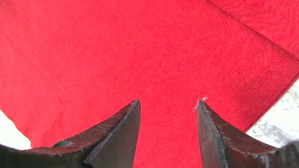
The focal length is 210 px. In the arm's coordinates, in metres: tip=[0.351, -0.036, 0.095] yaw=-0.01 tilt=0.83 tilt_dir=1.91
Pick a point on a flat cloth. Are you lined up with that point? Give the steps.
Flat cloth: pixel (107, 31)
Going straight down, the gripper lands at: (198, 88)
Error right in the image ≈ -0.115 m
Error up in the image ≈ 0.064 m
Image right, in the arm's axes = (cos(yaw), sin(yaw)) = (cos(-0.01), sin(-0.01)) = (1.000, -0.010)
Image up, in the arm's axes = (-sin(yaw), cos(yaw)) = (0.010, 1.000)
Move = error right × image right + error up × image up = -0.115 × (1.000, -0.010) + 0.064 × (0.010, 1.000) = (-0.114, 0.065) m
Target = tip + move = (0.351, -0.036) + (-0.114, 0.065) = (0.237, 0.029) m
Length of the move = √((-0.114)² + 0.065²) = 0.131 m
Lined up (within 0.02 m)? 0.131 ≥ 0.02, so no
